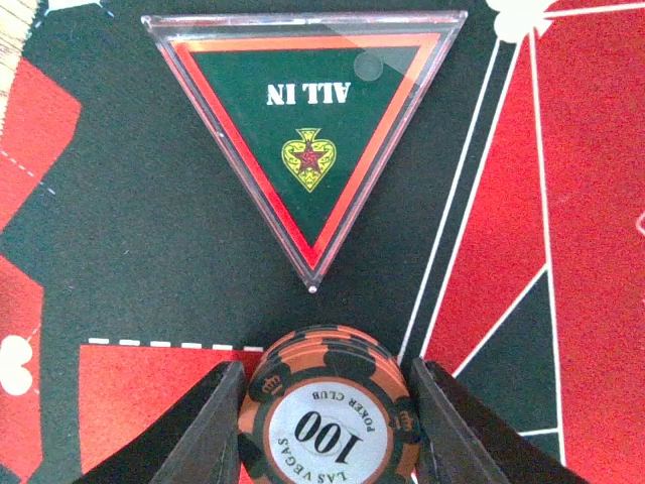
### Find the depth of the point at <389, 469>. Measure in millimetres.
83mm

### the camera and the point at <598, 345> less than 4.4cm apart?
no

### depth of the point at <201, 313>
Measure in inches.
3.8in

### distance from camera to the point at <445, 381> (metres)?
0.078m

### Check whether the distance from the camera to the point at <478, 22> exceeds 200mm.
no

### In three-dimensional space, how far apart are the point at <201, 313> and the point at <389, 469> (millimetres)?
55mm

